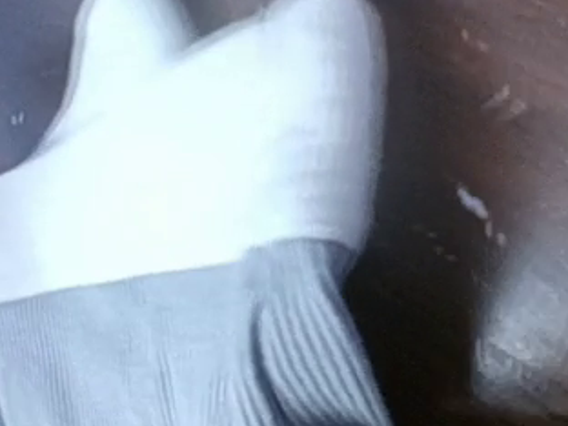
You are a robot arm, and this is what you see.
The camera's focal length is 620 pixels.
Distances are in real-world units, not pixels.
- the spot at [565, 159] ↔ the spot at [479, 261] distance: 18 mm
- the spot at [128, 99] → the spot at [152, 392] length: 66 mm
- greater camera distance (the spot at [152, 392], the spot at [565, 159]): The spot at [152, 392]
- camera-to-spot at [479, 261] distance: 81 mm
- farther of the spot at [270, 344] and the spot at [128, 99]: The spot at [128, 99]
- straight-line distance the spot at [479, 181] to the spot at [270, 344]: 37 mm
